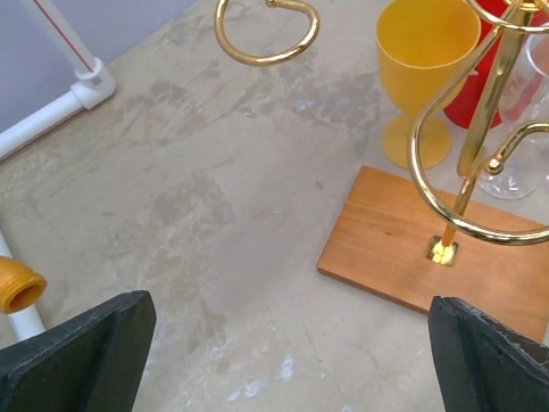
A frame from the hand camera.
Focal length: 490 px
Question: Range to the spot at pixel (282, 14)? Roughly is fine. Tell me briefly.
Answer: It's 64 centimeters away.

Question: Give the 3D distance separating the spot at pixel (18, 66) and the spot at pixel (423, 98). Roughly is fine. Tell me briefly.
Answer: Roughly 46 centimeters in a straight line.

Question: If I'm looking through this camera, how far away is the spot at pixel (525, 345)? Roughly is fine. Tell me briefly.
Answer: About 10 centimeters from the camera.

Question: Pick the nearer of the spot at pixel (423, 98) and the spot at pixel (18, 66). Tell me briefly.
Answer: The spot at pixel (423, 98), I think.

Question: If you stretched a string from the spot at pixel (282, 14) straight to the spot at pixel (339, 329), how long would it be? Roughly is fine. Tell me briefly.
Answer: Close to 41 centimeters.

Question: how about the spot at pixel (274, 368), is it farther than 60 centimeters from the camera
Answer yes or no.
Answer: No

Question: In terms of distance to the camera, which is greater: the spot at pixel (144, 184) or the spot at pixel (339, 329)? Tell me briefly.
Answer: The spot at pixel (144, 184), I'd say.

